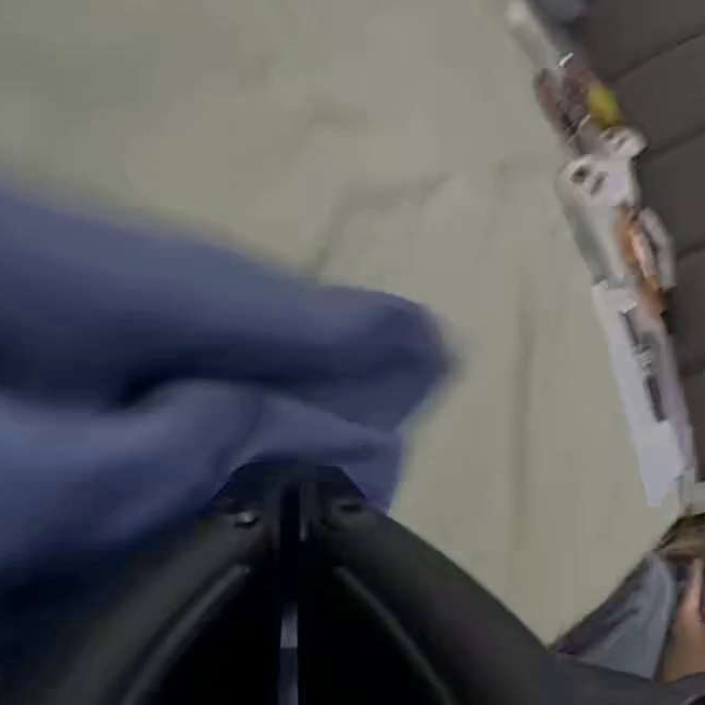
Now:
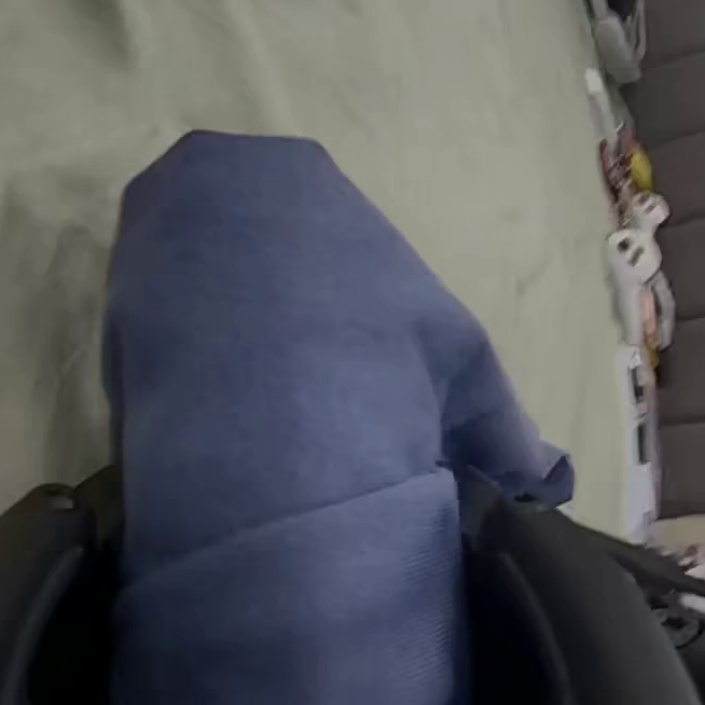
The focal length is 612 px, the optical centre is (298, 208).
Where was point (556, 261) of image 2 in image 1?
[456, 185]
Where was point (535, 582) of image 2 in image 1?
on the gripper
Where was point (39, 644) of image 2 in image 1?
on the gripper
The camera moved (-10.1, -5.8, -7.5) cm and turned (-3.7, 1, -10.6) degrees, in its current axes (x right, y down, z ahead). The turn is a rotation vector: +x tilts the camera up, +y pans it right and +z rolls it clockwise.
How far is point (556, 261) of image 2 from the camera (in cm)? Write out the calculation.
Same point in image 1: (456, 185)
Lens distortion: too large to triangulate
Estimated depth ~ 42.4 cm
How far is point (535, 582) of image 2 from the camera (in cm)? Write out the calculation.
Same point in image 1: it moves with the camera, so can't triangulate
Estimated depth ~ 6.7 cm
